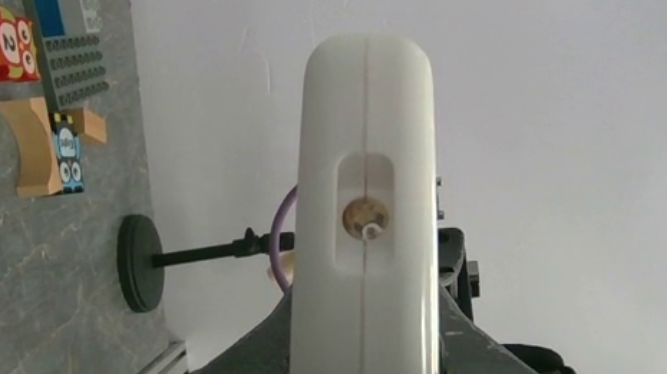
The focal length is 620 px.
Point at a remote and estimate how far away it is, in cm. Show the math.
Position in the image: (365, 264)
Edge pixels: (296, 248), (436, 248)
Span in pixels = 436 − 296 = 140 px
Physical span ≈ 1.6 cm
Depth = focal length × physical span / span in pixels = 620 × 1.6 / 140 = 7.1 cm
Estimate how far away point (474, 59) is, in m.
0.91
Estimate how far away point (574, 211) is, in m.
0.91
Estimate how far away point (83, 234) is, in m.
0.59
